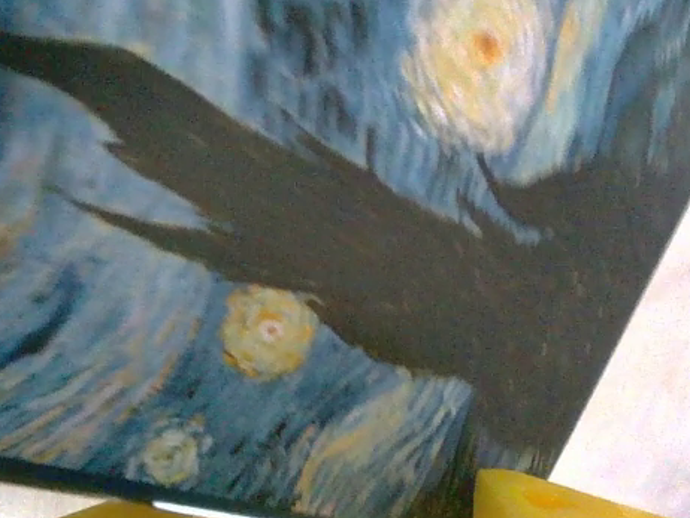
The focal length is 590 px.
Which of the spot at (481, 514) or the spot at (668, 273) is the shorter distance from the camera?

the spot at (481, 514)

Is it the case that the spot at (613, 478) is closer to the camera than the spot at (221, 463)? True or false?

false

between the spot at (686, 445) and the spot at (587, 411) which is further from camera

the spot at (686, 445)

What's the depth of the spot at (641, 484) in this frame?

roughly 309 mm

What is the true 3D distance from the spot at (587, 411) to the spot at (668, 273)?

roughly 74 mm

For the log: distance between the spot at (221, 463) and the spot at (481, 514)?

roughly 40 mm

